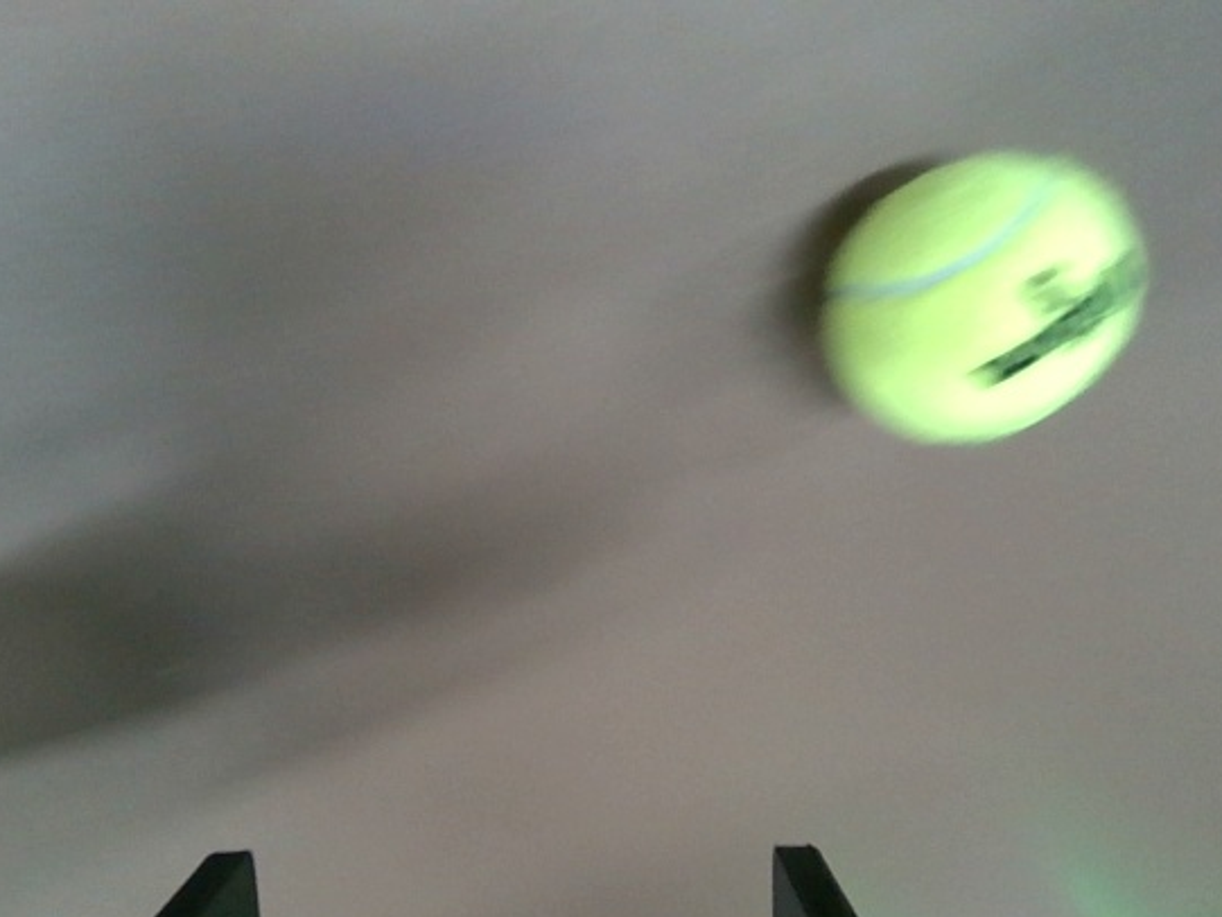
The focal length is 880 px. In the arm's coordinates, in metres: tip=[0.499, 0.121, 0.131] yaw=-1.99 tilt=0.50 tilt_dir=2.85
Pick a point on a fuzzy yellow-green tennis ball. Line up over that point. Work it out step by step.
Fuzzy yellow-green tennis ball: pixel (983, 287)
Where the gripper would land: (503, 489)
Offset right in the picture ≈ 0.109 m
Offset up in the picture ≈ 0.079 m
Picture right, in the arm's axes = (cos(yaw), sin(yaw)) = (cos(-1.99), sin(-1.99)) = (-0.407, -0.913)
Picture up, in the arm's axes = (-sin(yaw), cos(yaw)) = (0.913, -0.407)
Move = offset right × picture right + offset up × picture up = 0.109 × (-0.407, -0.913) + 0.079 × (0.913, -0.407) = (0.028, -0.132) m
Target = tip + move = (0.499, 0.121) + (0.028, -0.132) = (0.527, -0.011) m
Length of the move = √(0.028² + (-0.132)²) = 0.135 m
Lined up before the move (within 0.02 m)? 0.135 ≥ 0.02, so no
